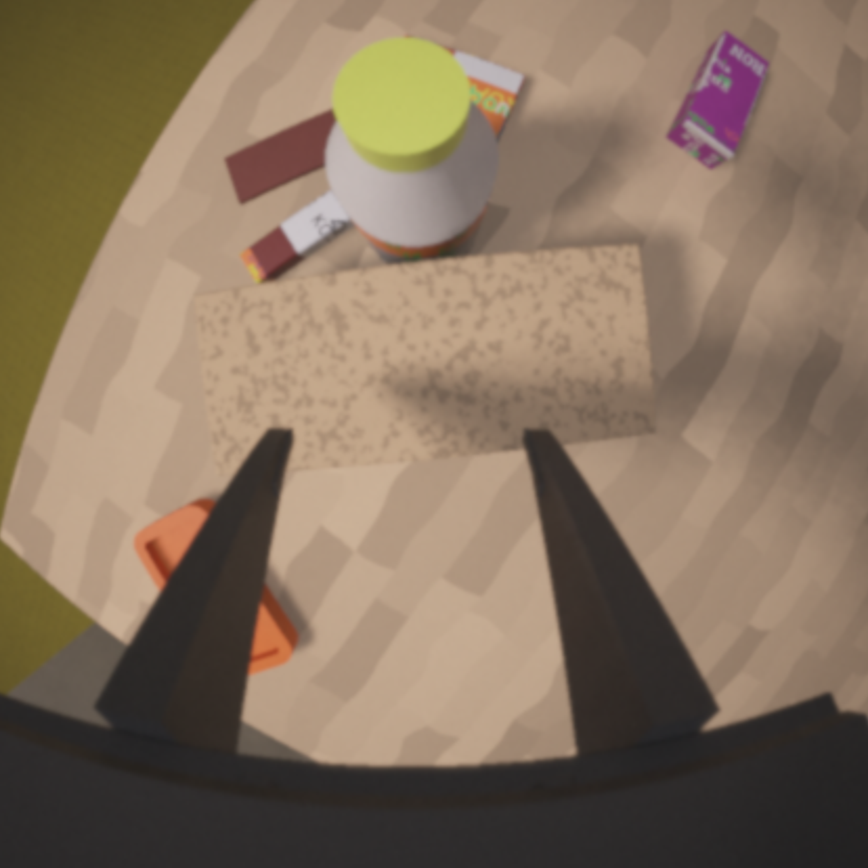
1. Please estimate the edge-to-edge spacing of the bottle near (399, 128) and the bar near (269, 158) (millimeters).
about 20 mm
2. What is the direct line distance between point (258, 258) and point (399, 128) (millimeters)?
about 136 mm
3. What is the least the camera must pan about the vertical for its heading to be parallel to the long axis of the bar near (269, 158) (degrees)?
about 64°
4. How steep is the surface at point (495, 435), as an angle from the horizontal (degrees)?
about 0°
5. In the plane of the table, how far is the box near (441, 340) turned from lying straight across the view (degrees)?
about 6°
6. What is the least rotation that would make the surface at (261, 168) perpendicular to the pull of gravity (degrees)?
about 0°
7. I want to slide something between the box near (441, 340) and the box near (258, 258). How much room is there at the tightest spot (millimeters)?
about 10 mm
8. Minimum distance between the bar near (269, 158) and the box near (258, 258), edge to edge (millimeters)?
about 17 mm
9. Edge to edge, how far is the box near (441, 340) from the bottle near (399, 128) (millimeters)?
about 4 mm
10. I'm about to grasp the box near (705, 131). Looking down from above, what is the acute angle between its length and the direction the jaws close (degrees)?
about 60°
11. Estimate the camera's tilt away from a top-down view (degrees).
about 10°
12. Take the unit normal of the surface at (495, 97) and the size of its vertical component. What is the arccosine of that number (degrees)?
about 0°
